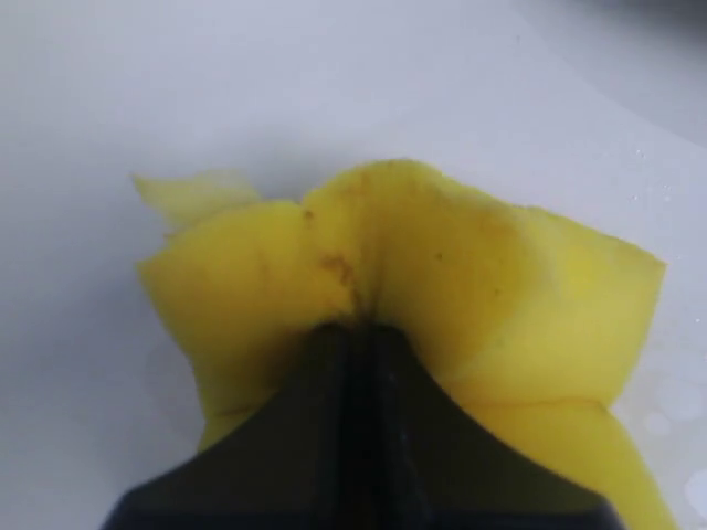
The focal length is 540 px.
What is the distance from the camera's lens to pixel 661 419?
0.472 ft

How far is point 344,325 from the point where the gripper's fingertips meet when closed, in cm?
1.6

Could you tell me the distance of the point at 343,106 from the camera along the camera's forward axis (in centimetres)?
17.4

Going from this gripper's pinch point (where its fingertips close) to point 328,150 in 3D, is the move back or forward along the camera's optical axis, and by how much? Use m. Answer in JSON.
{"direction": "forward", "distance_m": 0.052}

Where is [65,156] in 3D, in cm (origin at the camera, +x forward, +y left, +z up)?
(18.6, 9.7, 2.9)

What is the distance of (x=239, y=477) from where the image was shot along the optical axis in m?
0.060

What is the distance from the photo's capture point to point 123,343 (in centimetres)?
17.2

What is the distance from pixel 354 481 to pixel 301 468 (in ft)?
0.175

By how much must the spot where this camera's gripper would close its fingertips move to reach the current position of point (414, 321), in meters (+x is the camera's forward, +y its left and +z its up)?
(0.005, -0.013, 0.015)

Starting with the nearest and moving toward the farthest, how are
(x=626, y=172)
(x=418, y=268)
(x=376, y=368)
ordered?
(x=376, y=368) → (x=418, y=268) → (x=626, y=172)

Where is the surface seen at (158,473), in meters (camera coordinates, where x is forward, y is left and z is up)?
(0.164, 0.058, -0.069)

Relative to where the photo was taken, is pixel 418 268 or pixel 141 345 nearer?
pixel 418 268

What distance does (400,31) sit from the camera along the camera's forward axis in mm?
174

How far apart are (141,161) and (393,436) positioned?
0.142m

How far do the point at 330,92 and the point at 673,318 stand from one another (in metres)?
0.119

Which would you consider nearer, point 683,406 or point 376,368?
point 376,368

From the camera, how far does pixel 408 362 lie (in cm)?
9.8

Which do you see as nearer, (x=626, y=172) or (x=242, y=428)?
(x=242, y=428)

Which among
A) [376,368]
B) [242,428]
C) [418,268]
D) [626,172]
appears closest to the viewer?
[242,428]

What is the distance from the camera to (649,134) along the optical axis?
157 millimetres

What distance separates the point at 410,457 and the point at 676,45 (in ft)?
0.497

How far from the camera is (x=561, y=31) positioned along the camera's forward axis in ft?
0.543

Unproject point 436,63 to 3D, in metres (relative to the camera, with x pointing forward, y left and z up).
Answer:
(0.171, -0.026, 0.056)

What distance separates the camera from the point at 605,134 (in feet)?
0.520

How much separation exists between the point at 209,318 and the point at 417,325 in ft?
0.158

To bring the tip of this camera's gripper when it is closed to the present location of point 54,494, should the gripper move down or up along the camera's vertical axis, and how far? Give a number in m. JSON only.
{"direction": "down", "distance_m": 0.044}

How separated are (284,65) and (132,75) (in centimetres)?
5.3
